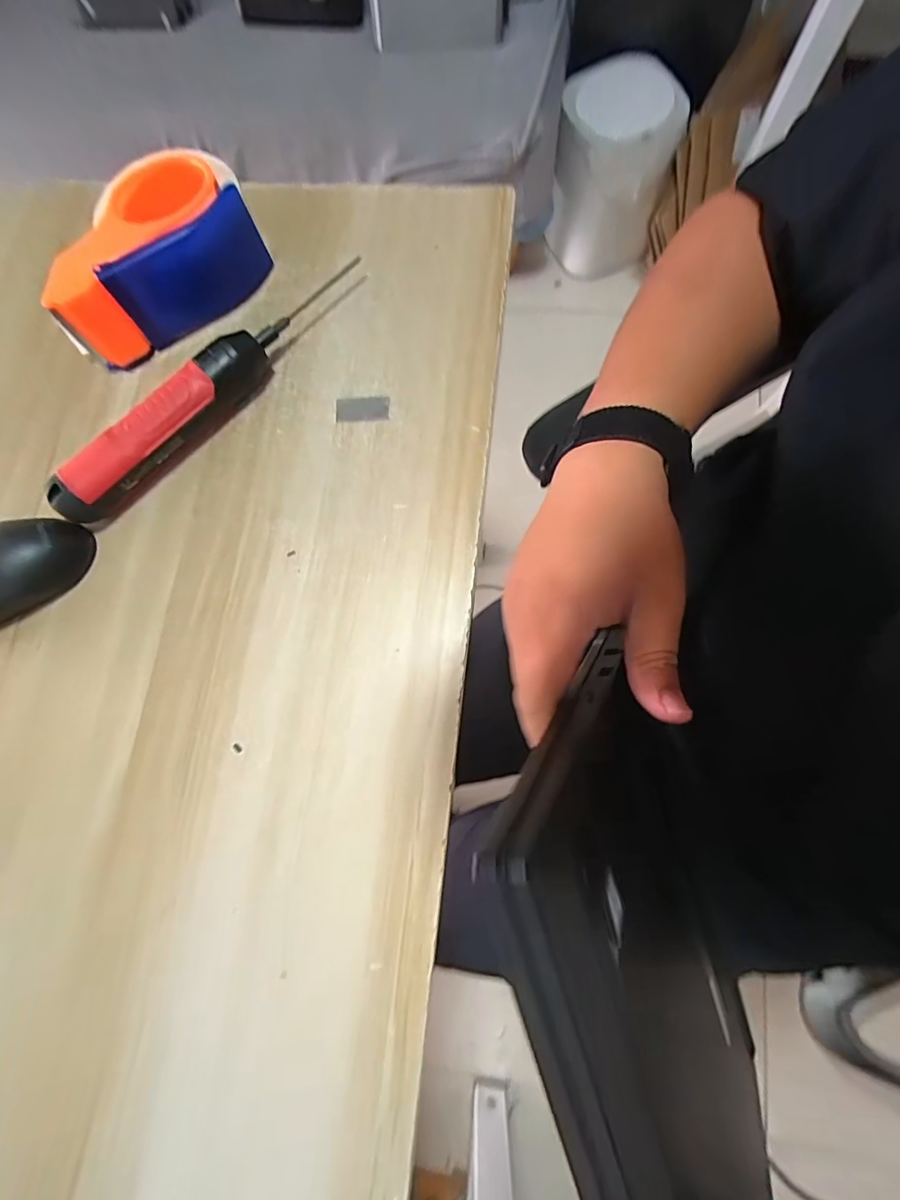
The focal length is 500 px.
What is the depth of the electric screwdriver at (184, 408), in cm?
35.8
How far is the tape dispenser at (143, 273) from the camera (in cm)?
37.5
